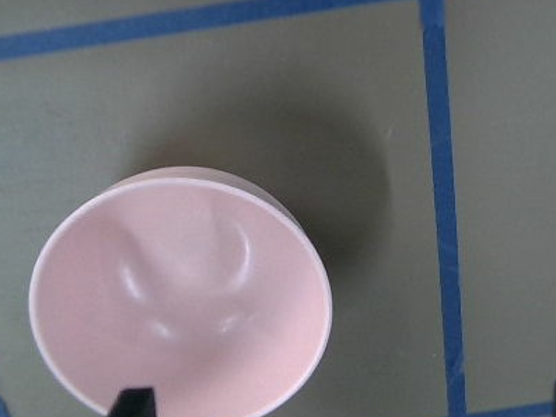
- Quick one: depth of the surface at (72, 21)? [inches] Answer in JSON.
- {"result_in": 10.6}
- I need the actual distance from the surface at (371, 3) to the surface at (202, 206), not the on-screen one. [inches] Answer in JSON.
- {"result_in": 4.6}
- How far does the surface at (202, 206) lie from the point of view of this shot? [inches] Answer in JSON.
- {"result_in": 11.8}
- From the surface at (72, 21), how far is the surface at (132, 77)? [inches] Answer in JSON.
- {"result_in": 1.3}
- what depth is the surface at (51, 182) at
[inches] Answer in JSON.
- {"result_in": 11.8}
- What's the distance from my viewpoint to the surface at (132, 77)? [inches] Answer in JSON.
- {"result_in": 11.0}
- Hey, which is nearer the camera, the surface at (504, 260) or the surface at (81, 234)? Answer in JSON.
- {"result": "surface at (81, 234)"}
